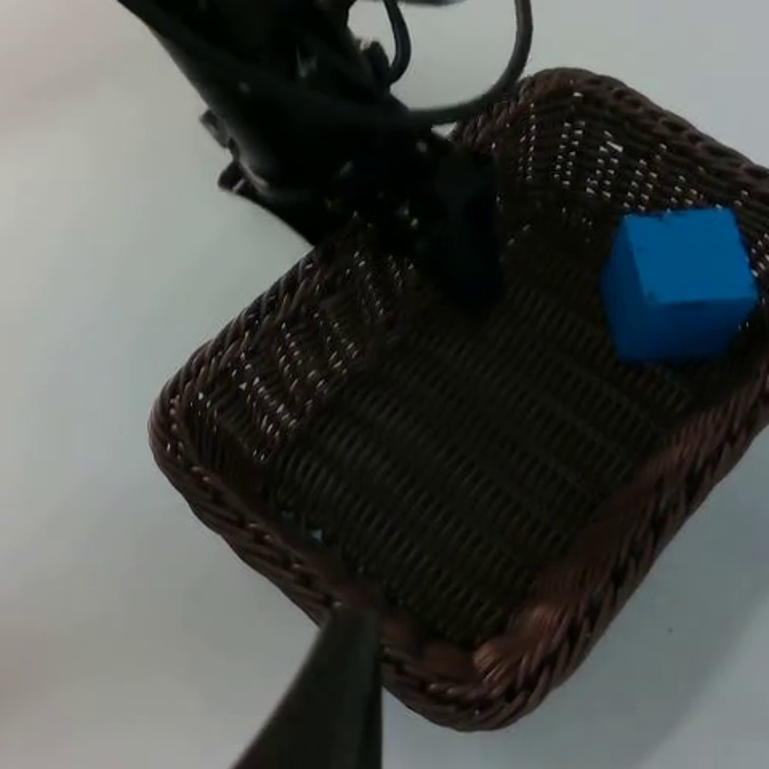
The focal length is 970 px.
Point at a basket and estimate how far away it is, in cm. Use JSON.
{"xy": [481, 481], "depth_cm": 44.1}
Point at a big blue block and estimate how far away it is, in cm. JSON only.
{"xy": [676, 281], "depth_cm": 42.7}
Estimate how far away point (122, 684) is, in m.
0.406
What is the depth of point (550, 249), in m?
0.504
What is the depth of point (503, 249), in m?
0.504
